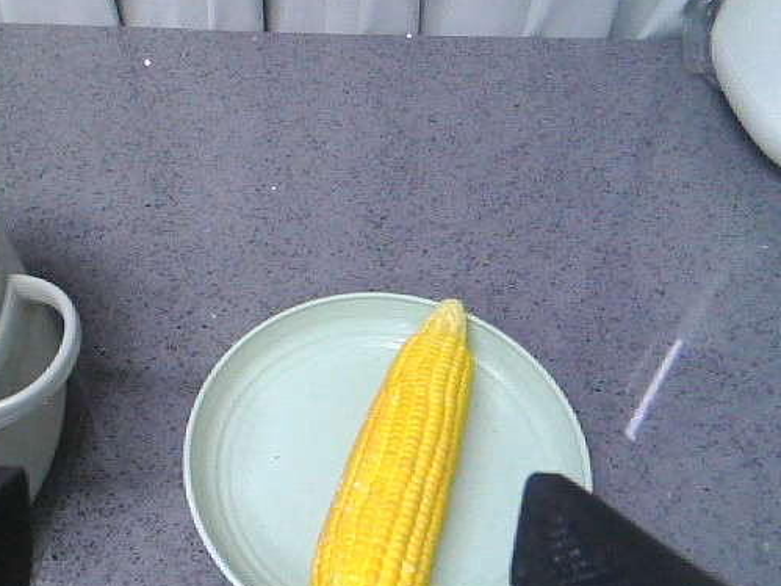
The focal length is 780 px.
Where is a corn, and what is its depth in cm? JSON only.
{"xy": [371, 567], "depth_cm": 32.4}
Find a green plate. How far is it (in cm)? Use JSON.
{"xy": [277, 412], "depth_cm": 41.5}
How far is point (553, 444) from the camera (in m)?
0.385
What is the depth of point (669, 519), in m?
0.386
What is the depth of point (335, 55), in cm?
63.2
